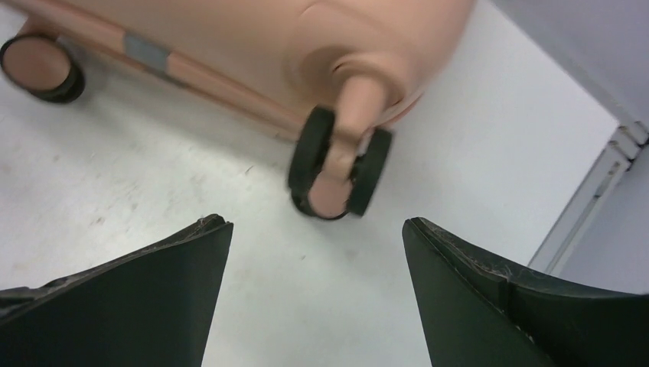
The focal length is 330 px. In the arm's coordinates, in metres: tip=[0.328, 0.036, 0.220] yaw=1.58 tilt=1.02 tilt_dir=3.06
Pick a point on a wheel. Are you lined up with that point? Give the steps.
Wheel: pixel (39, 66)
Where the gripper would land if it went straight down: (287, 228)
Offset right in the picture ≈ -0.228 m
Offset up in the picture ≈ 0.140 m
Picture right, in the arm's axes = (cos(yaw), sin(yaw)) = (cos(1.58), sin(1.58)) = (-0.009, 1.000)
Picture up, in the arm's axes = (-sin(yaw), cos(yaw)) = (-1.000, -0.009)
Move = offset right * picture right + offset up * picture up = -0.228 * (-0.009, 1.000) + 0.140 * (-1.000, -0.009) = (-0.138, -0.229) m
Target = tip + move = (0.328, 0.036) + (-0.138, -0.229) = (0.190, -0.193) m
Distance to move = sqrt((-0.138)^2 + (-0.229)^2) = 0.267 m
Lined up (within 0.02 m)? 0.267 >= 0.02, so no
